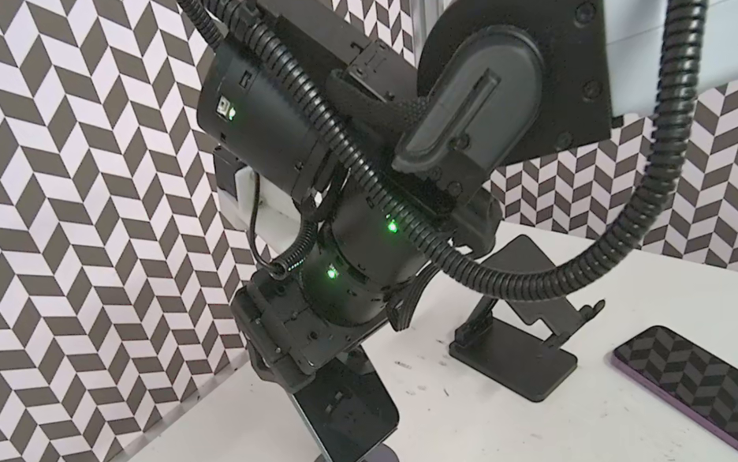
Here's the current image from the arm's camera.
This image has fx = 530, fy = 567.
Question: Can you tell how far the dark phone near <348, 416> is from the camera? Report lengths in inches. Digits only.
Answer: 15.5

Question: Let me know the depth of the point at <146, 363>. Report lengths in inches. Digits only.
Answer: 21.4

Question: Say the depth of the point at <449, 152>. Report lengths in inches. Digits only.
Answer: 7.7

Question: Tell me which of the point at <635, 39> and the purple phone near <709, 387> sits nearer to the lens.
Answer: point at <635, 39>

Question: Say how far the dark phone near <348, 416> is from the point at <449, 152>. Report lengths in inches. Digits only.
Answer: 10.2

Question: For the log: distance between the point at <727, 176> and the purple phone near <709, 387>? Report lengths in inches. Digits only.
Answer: 11.2

